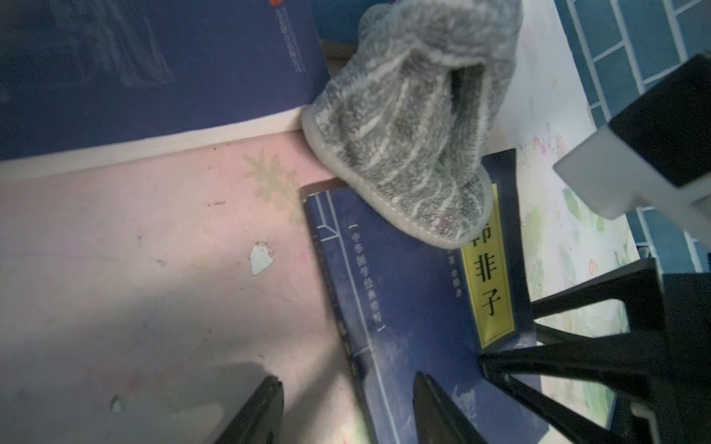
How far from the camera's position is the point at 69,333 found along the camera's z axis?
0.229ft

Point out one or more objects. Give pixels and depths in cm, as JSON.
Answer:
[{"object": "grey cloth", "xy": [408, 134], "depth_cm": 9.6}]

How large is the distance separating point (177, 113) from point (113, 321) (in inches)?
2.47

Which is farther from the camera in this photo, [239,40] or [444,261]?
[444,261]

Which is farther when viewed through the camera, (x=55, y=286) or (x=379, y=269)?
(x=379, y=269)

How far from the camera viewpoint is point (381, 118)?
9.5 cm

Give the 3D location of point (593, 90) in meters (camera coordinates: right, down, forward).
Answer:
(0.398, -0.223, 0.404)

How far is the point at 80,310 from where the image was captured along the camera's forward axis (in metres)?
0.072

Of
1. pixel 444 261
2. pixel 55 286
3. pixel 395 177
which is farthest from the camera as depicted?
pixel 444 261

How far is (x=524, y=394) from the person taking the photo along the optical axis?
0.414ft

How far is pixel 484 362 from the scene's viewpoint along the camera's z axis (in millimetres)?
141

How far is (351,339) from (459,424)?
5.2cm

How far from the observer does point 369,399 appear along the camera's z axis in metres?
0.110

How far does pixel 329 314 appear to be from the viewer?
0.362 feet

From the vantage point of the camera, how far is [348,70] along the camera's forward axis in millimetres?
90

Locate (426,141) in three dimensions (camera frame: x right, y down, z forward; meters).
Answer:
(0.031, -0.035, 0.098)

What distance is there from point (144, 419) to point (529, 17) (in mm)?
452
